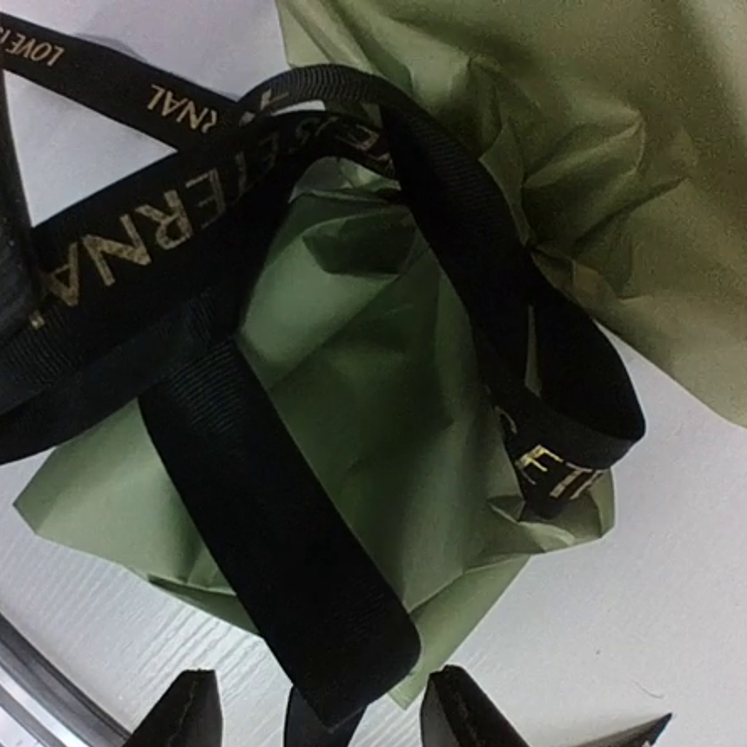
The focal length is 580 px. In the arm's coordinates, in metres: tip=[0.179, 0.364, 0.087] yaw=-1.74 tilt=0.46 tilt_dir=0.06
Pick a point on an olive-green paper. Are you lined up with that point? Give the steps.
Olive-green paper: pixel (606, 125)
Where the gripper would land: (336, 673)
Error right in the image ≈ 0.062 m
Error up in the image ≈ 0.115 m
Image right, in the arm's axes = (cos(yaw), sin(yaw)) = (cos(-1.74), sin(-1.74)) = (-0.168, -0.986)
Image up, in the arm's axes = (-sin(yaw), cos(yaw)) = (0.986, -0.168)
Move = error right × image right + error up × image up = 0.062 × (-0.168, -0.986) + 0.115 × (0.986, -0.168) = (0.103, -0.080) m
New position = tip + move = (0.179, 0.364) + (0.103, -0.080) = (0.282, 0.284) m
Length of the move = √(0.103² + (-0.080)²) = 0.130 m
Lined up (within 0.02 m)? 0.130 ≥ 0.02, so no
